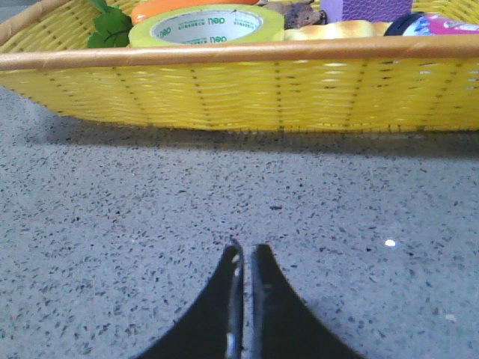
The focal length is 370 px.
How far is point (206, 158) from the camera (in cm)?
23.5
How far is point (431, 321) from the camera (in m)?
0.14
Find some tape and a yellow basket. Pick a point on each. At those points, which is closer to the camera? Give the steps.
Tape: pixel (205, 24), depth ≈ 30.5 cm
Yellow basket: pixel (240, 85), depth ≈ 20.3 cm
Depths: 20.3 < 30.5
Closer: yellow basket
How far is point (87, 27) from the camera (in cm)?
35.3
